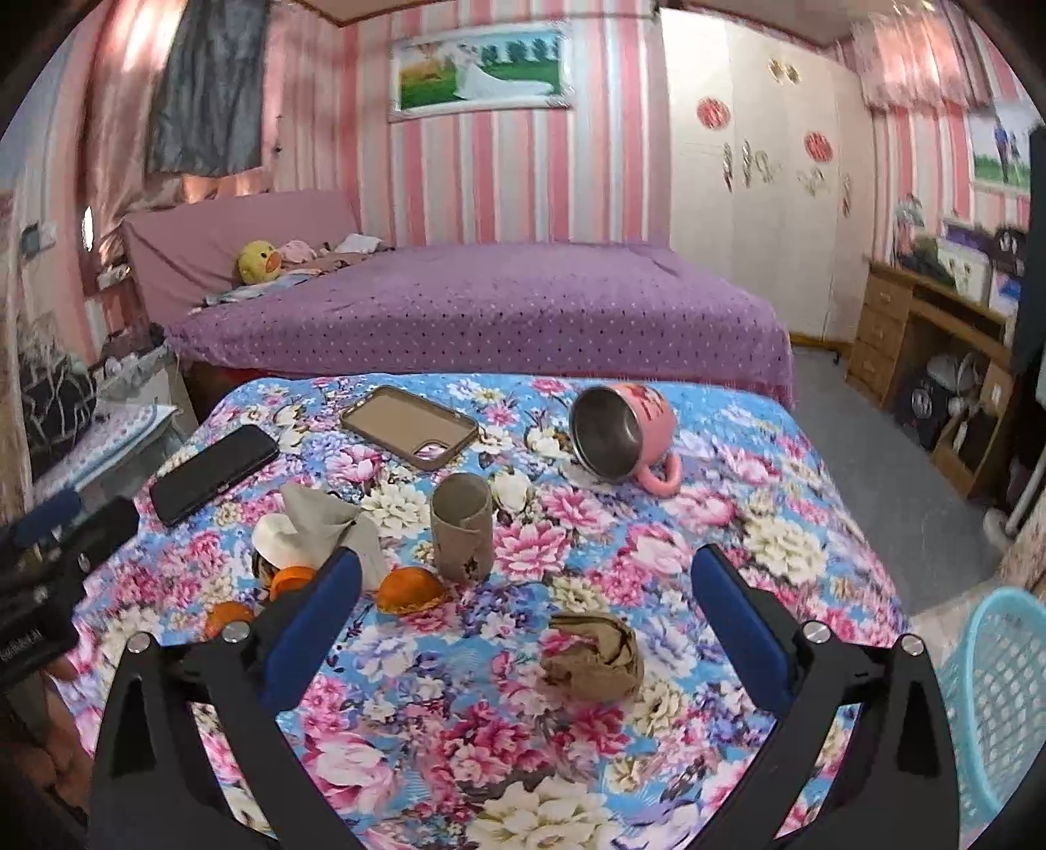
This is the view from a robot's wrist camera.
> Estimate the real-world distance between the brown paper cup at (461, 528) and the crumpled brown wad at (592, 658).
That's roughly 96 mm.
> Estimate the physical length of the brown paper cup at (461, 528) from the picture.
That's around 71 mm.
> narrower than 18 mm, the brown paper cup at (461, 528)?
no
